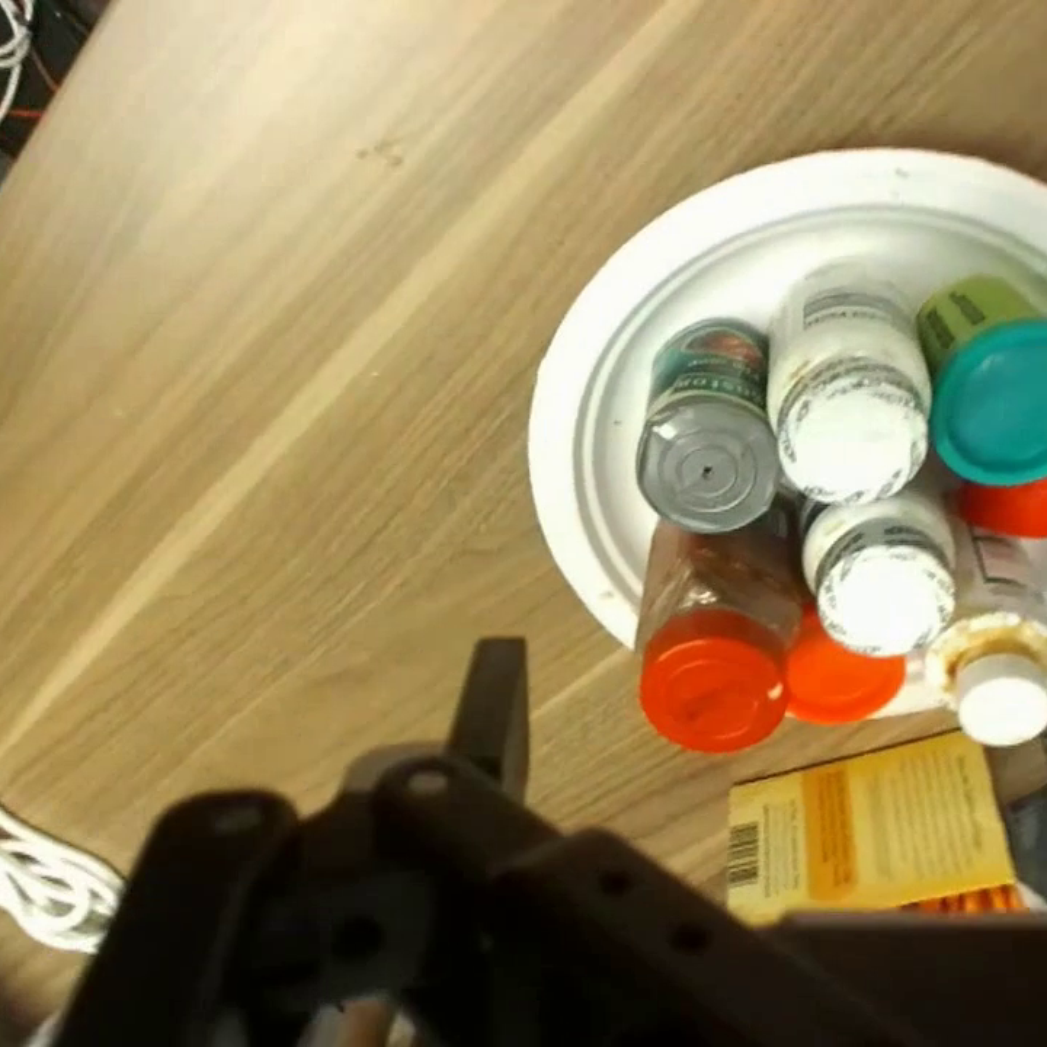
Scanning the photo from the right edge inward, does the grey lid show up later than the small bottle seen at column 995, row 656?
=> yes
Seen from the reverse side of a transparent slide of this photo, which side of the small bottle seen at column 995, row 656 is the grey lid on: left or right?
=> right
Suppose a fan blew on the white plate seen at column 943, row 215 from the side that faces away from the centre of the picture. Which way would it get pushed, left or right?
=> left
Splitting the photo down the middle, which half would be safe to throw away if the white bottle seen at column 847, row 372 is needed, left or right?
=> left
